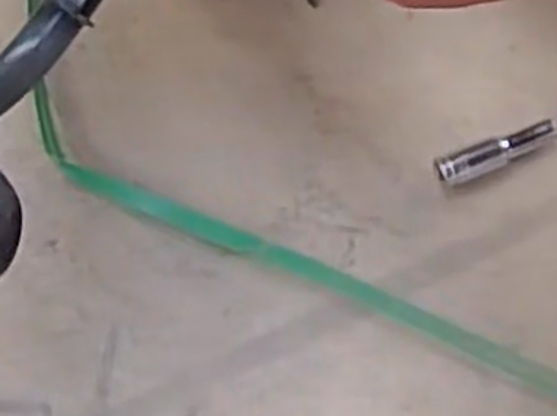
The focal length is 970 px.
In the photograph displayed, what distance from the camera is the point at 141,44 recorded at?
62.6 cm

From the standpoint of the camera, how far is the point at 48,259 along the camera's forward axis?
2.027ft

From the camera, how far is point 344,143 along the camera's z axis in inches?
24.68

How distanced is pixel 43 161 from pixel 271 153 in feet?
0.48

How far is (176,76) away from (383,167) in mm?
147

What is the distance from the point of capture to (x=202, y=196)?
61.5 cm

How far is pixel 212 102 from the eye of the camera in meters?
0.63

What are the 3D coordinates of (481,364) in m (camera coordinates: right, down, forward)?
(0.125, 0.096, 0.606)

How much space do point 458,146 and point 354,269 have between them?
4.14 inches

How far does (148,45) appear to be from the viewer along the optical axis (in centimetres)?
62.6

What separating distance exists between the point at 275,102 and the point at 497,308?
191mm

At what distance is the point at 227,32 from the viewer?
0.63 m

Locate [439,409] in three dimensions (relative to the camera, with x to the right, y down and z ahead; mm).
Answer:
(99, 124, 605)

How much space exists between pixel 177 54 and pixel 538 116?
23.8 cm

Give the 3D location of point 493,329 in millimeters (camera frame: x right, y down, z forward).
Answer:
(133, 75, 608)

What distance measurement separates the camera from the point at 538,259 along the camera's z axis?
2.021ft

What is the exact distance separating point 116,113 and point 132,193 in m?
0.05

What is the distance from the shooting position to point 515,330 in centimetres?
60.7
